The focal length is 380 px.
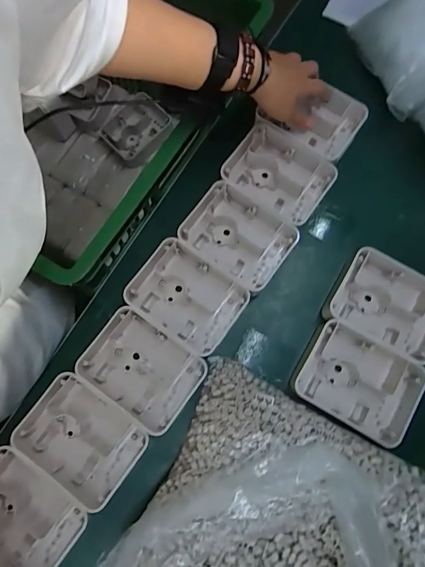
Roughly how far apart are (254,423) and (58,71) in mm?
359

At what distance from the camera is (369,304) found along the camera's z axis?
1.585ft

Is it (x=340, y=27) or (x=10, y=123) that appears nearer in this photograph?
(x=10, y=123)

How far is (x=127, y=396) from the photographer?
0.46 meters

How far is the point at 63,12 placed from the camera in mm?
258

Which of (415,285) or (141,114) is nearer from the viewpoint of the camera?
(415,285)

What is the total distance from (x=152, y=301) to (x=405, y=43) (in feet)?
1.51

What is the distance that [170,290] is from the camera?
488 mm

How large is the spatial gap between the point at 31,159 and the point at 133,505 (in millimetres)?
380

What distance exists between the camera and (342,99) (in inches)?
20.34

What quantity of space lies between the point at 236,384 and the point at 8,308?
250mm

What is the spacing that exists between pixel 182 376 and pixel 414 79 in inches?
18.34

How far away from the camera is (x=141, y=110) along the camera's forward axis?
2.607 ft

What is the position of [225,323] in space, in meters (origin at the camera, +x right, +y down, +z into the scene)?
(0.016, 0.051, 0.483)

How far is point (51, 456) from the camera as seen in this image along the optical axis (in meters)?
0.43

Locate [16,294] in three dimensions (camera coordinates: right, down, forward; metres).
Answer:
(-0.199, 0.011, 0.385)

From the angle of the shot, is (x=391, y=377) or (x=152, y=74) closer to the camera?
(x=152, y=74)

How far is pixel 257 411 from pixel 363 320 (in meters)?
0.18

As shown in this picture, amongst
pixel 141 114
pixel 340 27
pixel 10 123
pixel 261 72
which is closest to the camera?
pixel 10 123

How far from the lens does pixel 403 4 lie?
0.50 metres

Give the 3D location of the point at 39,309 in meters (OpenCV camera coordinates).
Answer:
(-0.198, 0.030, 0.438)

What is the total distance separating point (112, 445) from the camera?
44.1 cm

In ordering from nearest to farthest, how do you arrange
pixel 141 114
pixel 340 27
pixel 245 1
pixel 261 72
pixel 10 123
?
pixel 10 123, pixel 261 72, pixel 245 1, pixel 340 27, pixel 141 114
